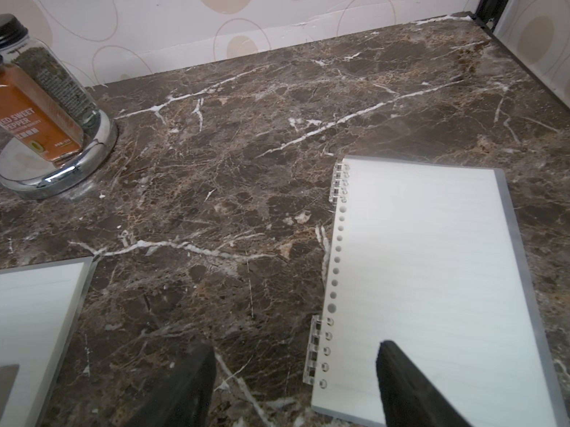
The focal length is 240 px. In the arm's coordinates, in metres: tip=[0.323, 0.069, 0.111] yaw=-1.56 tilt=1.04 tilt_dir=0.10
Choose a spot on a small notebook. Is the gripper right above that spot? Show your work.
Small notebook: at (428, 285)
Where the gripper would land: (315, 367)
Offset right in the picture: about 0.092 m
Offset up in the picture: about 0.053 m
Picture right, in the arm's axes = (cos(yaw), sin(yaw)) = (cos(-1.56), sin(-1.56)) = (0.011, -1.000)
Picture up, in the arm's axes = (-sin(yaw), cos(yaw)) = (1.000, 0.011)
Move = offset right * picture right + offset up * picture up = 0.092 * (0.011, -1.000) + 0.053 * (1.000, 0.011) = (0.054, -0.091) m
Goal = tip + move = (0.323, 0.069) + (0.054, -0.091) = (0.377, -0.022) m
Length of the move = sqrt(0.054^2 + (-0.091)^2) = 0.106 m
Lined up (within 0.02 m)? 0.106 >= 0.02, so no
